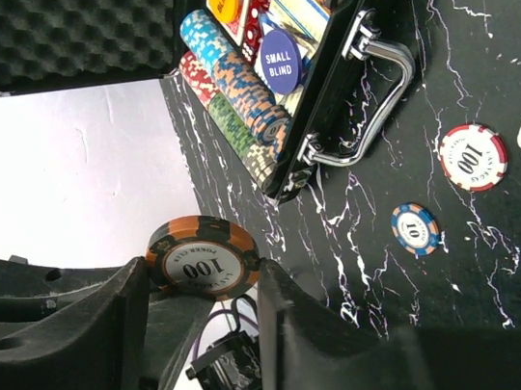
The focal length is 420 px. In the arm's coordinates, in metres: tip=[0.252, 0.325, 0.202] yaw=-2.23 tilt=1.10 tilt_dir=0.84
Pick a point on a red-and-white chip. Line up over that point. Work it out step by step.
Red-and-white chip: pixel (471, 146)
Where the gripper would land: (204, 267)
Error right in the image ≈ -0.023 m (measured parallel to the ground, though from here the point appears right of the landing spot)
Error up in the image ≈ -0.024 m (measured parallel to the ground, though from here the point appears above the landing spot)
Image right, in the arm's axes = (cos(yaw), sin(yaw)) = (cos(-2.23), sin(-2.23)) = (-0.612, -0.790)
Image up, in the arm's axes = (-sin(yaw), cos(yaw)) = (0.790, -0.612)
Move = error right × image right + error up × image up = -0.023 × (-0.612, -0.790) + (-0.024) × (0.790, -0.612) = (-0.005, 0.033) m
New position = tip + move = (0.252, 0.325) + (-0.005, 0.033) = (0.247, 0.358) m
Distance to move = √((-0.005)² + 0.033²) = 0.033 m
Lined up before moving (within 0.02 m)? 0.033 ≥ 0.02, so no
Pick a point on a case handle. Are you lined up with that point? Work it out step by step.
Case handle: pixel (363, 45)
Where the gripper would land: (204, 267)
Error right in the image ≈ -0.093 m (measured parallel to the ground, though from here the point appears right of the landing spot)
Error up in the image ≈ 0.013 m
Image right, in the arm's axes = (cos(yaw), sin(yaw)) = (cos(-2.23), sin(-2.23)) = (-0.612, -0.790)
Image up, in the arm's axes = (-sin(yaw), cos(yaw)) = (0.790, -0.612)
Move = error right × image right + error up × image up = -0.093 × (-0.612, -0.790) + 0.013 × (0.790, -0.612) = (0.067, 0.066) m
New position = tip + move = (0.252, 0.325) + (0.067, 0.066) = (0.319, 0.391) m
Distance to move = √(0.067² + 0.066²) = 0.094 m
Lined up (within 0.02 m)? 0.094 ≥ 0.02, so no
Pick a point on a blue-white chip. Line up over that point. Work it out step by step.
Blue-white chip: pixel (414, 225)
Where the gripper would land: (204, 267)
Error right in the image ≈ -0.033 m (measured parallel to the ground, though from here the point appears right of the landing spot)
Error up in the image ≈ -0.101 m (measured parallel to the ground, though from here the point appears above the landing spot)
Image right, in the arm's axes = (cos(yaw), sin(yaw)) = (cos(-2.23), sin(-2.23)) = (-0.612, -0.790)
Image up, in the arm's axes = (-sin(yaw), cos(yaw)) = (0.790, -0.612)
Move = error right × image right + error up × image up = -0.033 × (-0.612, -0.790) + (-0.101) × (0.790, -0.612) = (-0.060, 0.088) m
New position = tip + move = (0.252, 0.325) + (-0.060, 0.088) = (0.192, 0.413) m
Distance to move = √((-0.060)² + 0.088²) = 0.107 m
Lined up before moving (within 0.02 m)? 0.107 ≥ 0.02, so no
